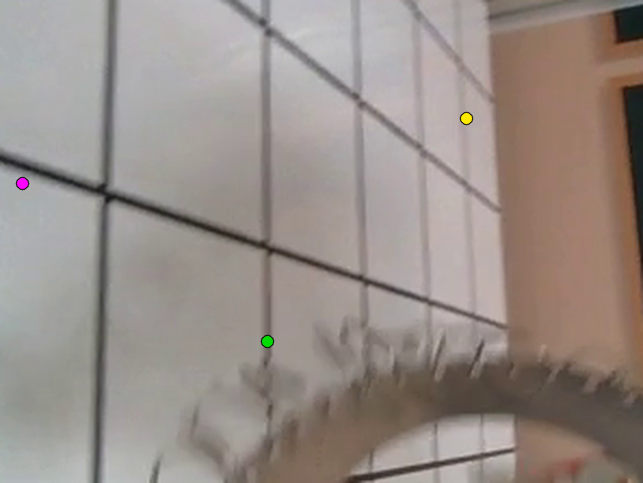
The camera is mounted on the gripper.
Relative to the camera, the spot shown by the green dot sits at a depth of 14 in.
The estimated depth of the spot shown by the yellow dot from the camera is 26 in.
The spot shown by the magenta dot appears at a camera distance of 10 in.
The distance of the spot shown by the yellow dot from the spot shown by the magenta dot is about 19 in.
